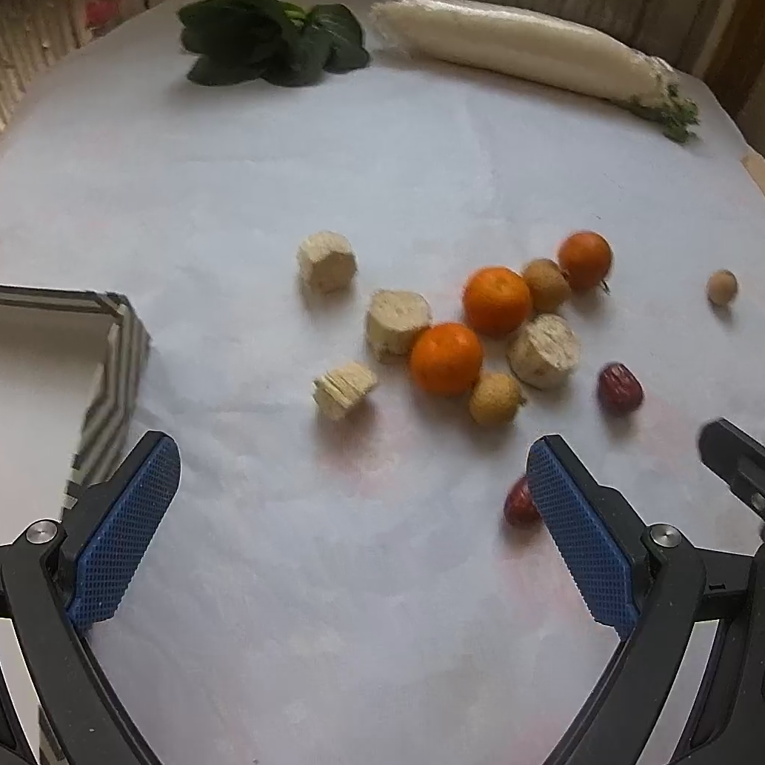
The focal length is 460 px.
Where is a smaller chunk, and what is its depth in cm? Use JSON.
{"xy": [344, 386], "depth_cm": 17.3}
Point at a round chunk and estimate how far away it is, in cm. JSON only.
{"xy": [546, 349], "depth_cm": 19.1}
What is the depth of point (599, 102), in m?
0.365
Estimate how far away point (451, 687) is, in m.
0.130
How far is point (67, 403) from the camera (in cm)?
18.0
